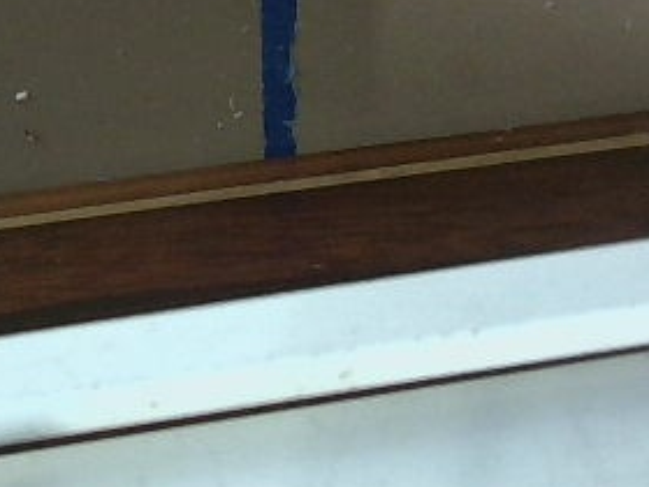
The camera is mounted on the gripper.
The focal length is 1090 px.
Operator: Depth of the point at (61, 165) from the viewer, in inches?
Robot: 12.1
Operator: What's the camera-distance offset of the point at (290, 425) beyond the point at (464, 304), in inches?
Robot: 1.1
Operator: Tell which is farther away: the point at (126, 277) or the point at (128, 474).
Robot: point at (126, 277)
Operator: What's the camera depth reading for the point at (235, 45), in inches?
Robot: 11.6
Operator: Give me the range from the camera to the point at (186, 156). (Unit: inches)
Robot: 12.3
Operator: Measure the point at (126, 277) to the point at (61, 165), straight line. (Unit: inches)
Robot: 1.9
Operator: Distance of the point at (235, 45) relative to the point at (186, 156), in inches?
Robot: 1.5
